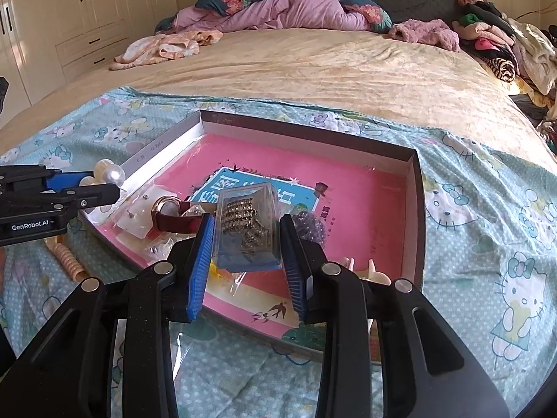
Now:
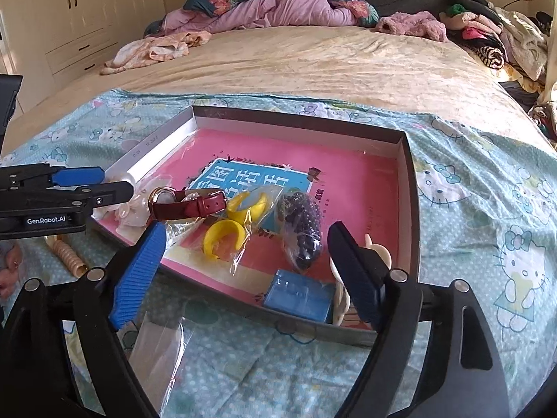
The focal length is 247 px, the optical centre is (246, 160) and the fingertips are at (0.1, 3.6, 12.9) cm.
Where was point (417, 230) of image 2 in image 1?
[422, 254]
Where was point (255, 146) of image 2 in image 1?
[262, 156]
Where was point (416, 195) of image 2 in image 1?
[423, 217]
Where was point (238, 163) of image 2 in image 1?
[244, 173]
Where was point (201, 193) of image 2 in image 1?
[205, 207]
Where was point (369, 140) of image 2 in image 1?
[379, 156]
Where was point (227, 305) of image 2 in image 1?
[225, 322]
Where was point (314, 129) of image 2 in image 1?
[323, 141]
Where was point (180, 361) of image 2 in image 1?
[176, 374]
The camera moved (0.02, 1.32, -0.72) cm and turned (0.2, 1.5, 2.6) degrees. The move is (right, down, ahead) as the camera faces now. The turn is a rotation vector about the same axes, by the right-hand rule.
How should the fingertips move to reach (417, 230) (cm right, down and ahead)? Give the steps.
Same point in image 1: (422, 254)
Lens distortion: too large to triangulate
Depth by eye ~ 14.2 cm
Right of the camera ~ 12.4 cm
Down from the camera ~ 5.1 cm
From the fingertips = (right, down, depth) - fingertips = (12.4, 5.1, 14.2) - (0.1, 3.6, 12.9) = (12.3, 1.5, 1.3) cm
If I closed now, would that point be between the fingertips? no
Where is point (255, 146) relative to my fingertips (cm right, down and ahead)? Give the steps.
Same point in image 1: (262, 156)
Lens distortion: small
Corrected for the turn = (262, 156) rotated by (-0.2, -1.5, -2.6) degrees = (255, 156)
Disparity in y = 156 - 146 = 10 px
Pixels from centre = 156 - 160 = -4 px
Depth = (focal length * move down - pixels from centre * move ahead) / disparity = (247 * 1.32 - (-4) * (-0.72)) / 10 = (326.04 - 2.88) / 10 = 323.16 / 10 = 32.3 cm
Right of the camera = (x - centre x) * depth / focal length = (255 - 246) * 32.3 / 247 = 1.2 cm
Down from the camera = (y - centre y) * depth / focal length = (146 - 160) * 32.3 / 247 = -1.8 cm
From the fingertips = (right, down, depth) - fingertips = (1.2, -1.8, 32.3) - (0.1, 3.6, 12.9) = (1.1, -5.4, 19.4) cm
If I closed now, would that point be between the fingertips? no
